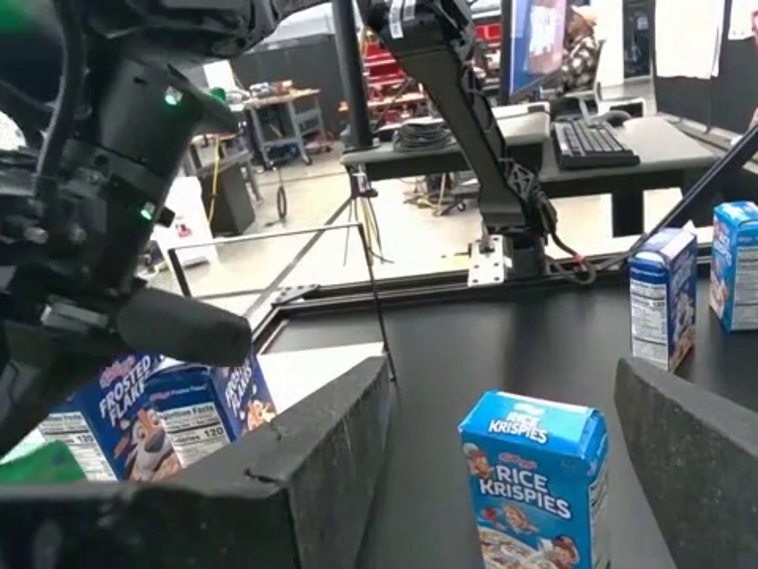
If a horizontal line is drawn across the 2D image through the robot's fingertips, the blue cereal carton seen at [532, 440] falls below it.
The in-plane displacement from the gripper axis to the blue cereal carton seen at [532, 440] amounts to 2.9 cm to the right and 11.1 cm down.
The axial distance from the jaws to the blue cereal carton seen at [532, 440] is 12.9 cm.
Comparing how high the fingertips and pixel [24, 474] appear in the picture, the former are higher.
